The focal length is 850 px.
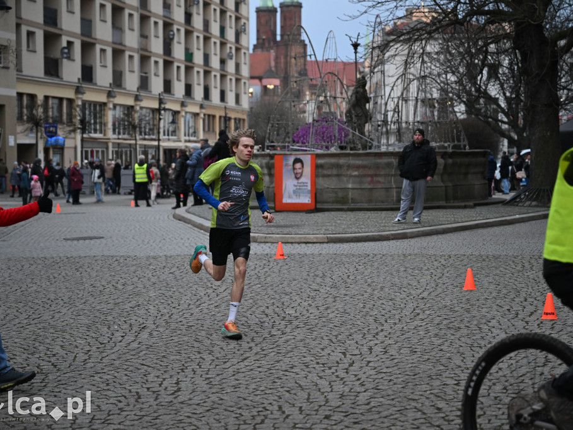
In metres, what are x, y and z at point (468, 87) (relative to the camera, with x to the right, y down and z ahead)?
(7.51, -5.25, 35.35)

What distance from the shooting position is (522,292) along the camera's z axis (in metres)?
9.41

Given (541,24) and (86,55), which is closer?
(541,24)

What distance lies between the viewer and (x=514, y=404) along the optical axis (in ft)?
12.7

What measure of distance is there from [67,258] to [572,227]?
10.8 meters

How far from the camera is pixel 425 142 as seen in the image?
1759 cm

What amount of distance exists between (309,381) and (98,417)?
4.82ft

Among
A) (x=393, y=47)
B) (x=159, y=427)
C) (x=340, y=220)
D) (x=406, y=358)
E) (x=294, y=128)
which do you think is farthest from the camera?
(x=294, y=128)

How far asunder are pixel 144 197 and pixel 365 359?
23.5m

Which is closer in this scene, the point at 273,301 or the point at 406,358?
the point at 406,358

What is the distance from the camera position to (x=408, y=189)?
17544 mm

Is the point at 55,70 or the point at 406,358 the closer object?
the point at 406,358

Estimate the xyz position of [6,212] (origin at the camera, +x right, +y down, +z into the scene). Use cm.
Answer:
(-181, -1, 550)

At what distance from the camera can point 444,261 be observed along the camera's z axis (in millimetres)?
12214

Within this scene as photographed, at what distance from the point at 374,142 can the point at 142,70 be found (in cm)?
4097

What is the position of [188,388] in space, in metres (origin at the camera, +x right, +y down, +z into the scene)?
(-0.64, 1.13, 5.59)

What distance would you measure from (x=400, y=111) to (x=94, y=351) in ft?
62.1

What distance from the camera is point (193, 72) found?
2814 inches

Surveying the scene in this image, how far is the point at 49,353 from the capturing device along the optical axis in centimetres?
664

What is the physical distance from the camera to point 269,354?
6.58 metres

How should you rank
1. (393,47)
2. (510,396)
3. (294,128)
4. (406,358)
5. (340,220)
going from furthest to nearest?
(294,128) > (393,47) > (340,220) > (406,358) > (510,396)

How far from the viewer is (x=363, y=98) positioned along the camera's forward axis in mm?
24683

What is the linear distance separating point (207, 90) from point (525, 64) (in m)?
53.6
